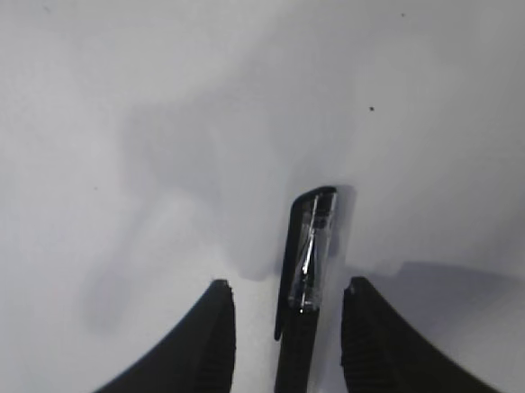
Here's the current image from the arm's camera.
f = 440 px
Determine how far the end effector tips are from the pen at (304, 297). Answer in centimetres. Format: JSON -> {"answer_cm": 1.8}
